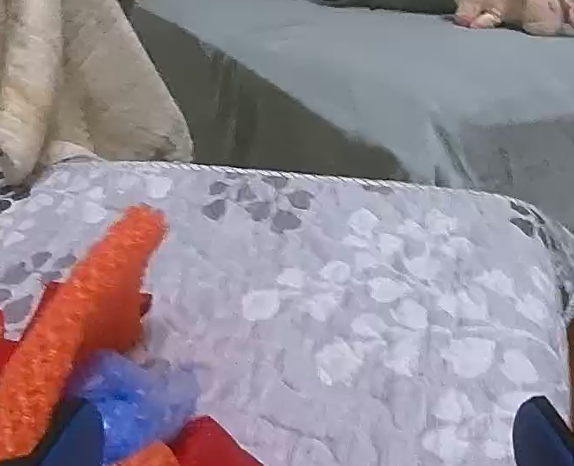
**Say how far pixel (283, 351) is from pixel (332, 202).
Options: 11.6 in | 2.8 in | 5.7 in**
5.7 in

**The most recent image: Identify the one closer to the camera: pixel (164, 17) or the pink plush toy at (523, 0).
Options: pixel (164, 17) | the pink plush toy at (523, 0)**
the pink plush toy at (523, 0)

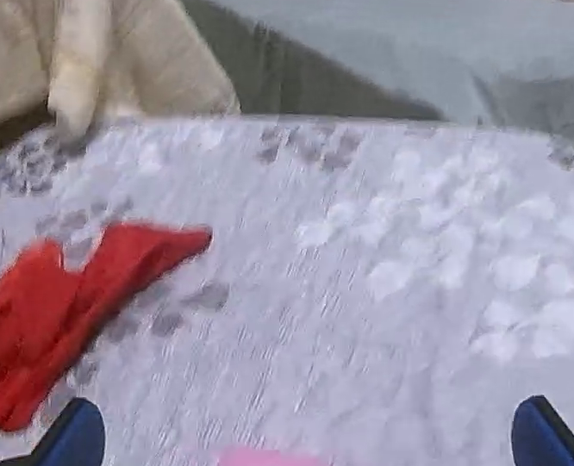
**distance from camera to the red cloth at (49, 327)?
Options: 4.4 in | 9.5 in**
9.5 in

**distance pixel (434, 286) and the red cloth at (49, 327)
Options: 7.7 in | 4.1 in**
7.7 in

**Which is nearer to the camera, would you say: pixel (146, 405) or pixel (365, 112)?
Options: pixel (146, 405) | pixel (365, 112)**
pixel (146, 405)

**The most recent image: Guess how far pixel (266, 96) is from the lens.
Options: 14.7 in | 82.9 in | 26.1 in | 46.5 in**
46.5 in

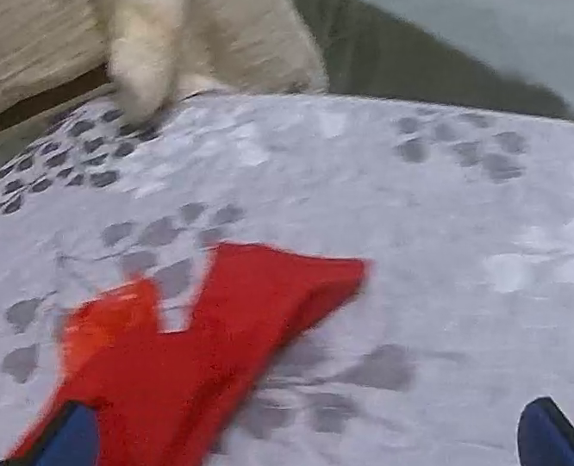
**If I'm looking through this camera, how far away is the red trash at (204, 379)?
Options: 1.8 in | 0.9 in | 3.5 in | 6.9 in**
6.9 in

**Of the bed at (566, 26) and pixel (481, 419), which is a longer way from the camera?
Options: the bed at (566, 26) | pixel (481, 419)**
the bed at (566, 26)

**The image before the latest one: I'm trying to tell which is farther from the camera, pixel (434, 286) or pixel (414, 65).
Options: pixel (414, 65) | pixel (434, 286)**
pixel (414, 65)

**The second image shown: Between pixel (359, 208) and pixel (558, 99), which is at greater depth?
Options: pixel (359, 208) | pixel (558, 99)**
pixel (558, 99)

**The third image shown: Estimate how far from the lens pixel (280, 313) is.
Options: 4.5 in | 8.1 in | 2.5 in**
8.1 in

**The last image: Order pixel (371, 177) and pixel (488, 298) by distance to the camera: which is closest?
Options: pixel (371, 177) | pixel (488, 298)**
pixel (488, 298)

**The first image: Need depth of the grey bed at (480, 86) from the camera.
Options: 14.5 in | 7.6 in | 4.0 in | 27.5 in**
27.5 in

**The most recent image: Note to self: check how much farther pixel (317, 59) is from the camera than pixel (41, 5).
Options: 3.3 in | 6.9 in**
6.9 in

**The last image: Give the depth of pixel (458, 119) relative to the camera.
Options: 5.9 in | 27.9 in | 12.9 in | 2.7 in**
12.9 in

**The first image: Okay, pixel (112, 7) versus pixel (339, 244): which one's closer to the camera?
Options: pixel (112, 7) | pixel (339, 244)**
pixel (339, 244)

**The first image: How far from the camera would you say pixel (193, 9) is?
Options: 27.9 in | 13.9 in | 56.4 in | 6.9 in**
56.4 in

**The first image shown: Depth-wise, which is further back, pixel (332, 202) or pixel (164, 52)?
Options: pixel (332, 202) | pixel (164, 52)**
pixel (164, 52)

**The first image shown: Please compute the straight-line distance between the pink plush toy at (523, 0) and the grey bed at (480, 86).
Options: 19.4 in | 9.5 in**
19.4 in

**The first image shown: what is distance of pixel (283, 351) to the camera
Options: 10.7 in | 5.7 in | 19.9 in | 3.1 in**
10.7 in

